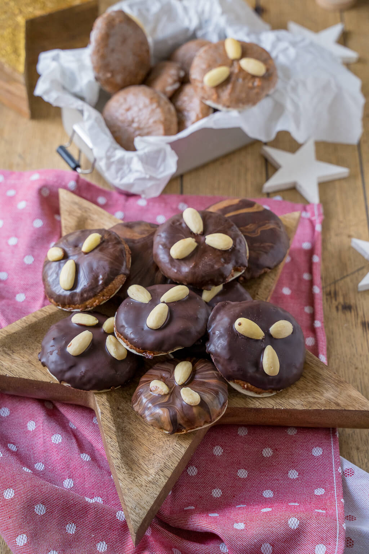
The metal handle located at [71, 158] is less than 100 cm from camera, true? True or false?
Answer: true
